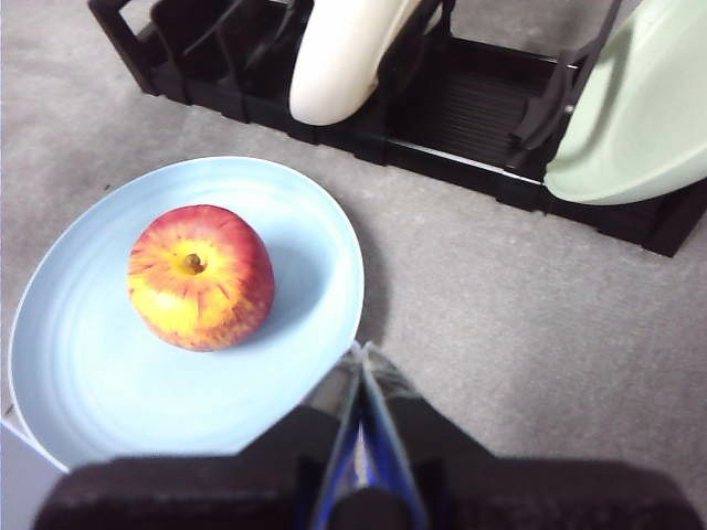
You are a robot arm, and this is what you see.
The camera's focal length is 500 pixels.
How far does the apple at column 200, row 271 lie from the point of view of this shot? Answer: Maybe 24.5 centimetres.
Any idea how wide the apple at column 200, row 271 is? Answer: roughly 6.7 centimetres
How long would a straight line from the plate at column 104, row 391 to the apple at column 200, row 271 be? Answer: roughly 9.8 centimetres
i need the depth for the plate at column 104, row 391 Answer: About 27.8 centimetres from the camera.
